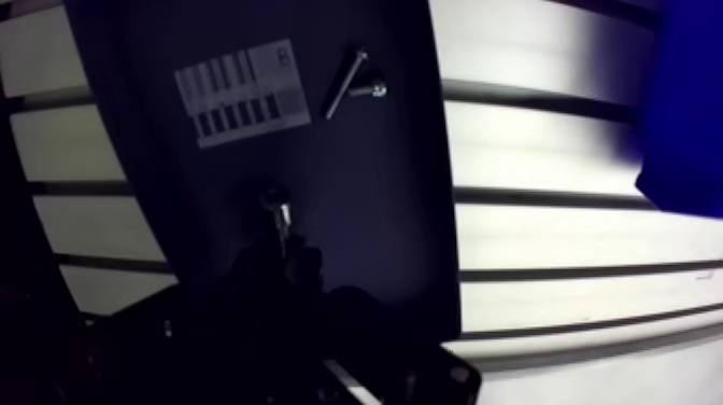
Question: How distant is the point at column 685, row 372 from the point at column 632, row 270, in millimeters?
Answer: Approx. 190 millimeters

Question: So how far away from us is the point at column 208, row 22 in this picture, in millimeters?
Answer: Approx. 141 millimeters

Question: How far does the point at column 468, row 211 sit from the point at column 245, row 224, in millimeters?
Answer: Approx. 107 millimeters

